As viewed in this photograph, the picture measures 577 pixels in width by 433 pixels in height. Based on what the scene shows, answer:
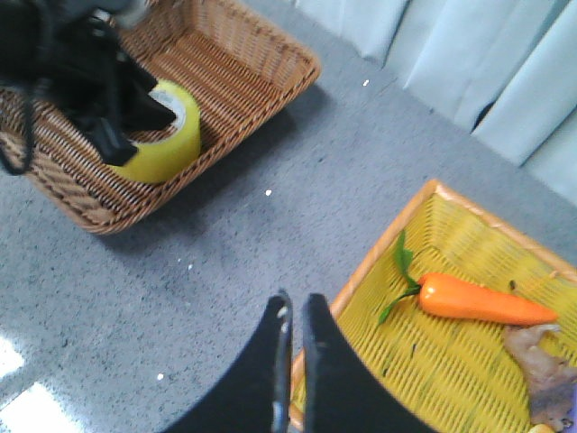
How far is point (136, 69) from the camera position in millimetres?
376

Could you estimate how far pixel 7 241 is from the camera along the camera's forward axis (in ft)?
1.482

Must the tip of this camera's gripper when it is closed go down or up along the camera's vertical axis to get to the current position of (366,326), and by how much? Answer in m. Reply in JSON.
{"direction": "down", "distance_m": 0.085}

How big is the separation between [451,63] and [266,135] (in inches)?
9.60

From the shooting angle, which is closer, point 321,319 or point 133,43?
point 321,319

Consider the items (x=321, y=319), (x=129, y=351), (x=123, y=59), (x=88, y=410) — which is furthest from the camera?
(x=129, y=351)

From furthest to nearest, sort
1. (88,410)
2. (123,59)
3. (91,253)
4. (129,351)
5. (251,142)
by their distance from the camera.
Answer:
(251,142)
(91,253)
(129,351)
(88,410)
(123,59)

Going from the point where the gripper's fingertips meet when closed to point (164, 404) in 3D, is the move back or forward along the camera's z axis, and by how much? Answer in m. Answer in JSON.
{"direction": "forward", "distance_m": 0.274}

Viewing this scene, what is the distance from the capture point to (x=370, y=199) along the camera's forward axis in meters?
0.535

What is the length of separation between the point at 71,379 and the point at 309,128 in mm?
386

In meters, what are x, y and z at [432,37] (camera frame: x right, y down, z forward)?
(0.172, -0.208, 0.545)

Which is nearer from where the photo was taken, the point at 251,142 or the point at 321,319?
the point at 321,319

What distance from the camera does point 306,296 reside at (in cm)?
45.7

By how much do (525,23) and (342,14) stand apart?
261 millimetres

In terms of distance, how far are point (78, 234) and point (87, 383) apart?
15.3cm

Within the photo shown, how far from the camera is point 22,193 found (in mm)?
480

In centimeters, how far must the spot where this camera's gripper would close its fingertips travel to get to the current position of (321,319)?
2.4

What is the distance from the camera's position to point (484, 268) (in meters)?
0.475

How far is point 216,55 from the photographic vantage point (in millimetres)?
612

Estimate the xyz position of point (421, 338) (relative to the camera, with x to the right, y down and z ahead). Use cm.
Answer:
(12.9, 13.1, 44.1)

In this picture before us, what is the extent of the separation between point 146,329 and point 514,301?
0.357 metres

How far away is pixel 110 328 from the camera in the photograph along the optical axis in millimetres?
419

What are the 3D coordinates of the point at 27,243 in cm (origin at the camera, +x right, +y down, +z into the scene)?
(-26.9, 3.6, 45.3)

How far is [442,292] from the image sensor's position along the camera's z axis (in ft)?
1.411

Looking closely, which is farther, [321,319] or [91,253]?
[91,253]

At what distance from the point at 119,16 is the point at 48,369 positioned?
0.305 m

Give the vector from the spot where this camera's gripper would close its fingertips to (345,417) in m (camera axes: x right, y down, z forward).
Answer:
(0.007, -0.002, -0.053)
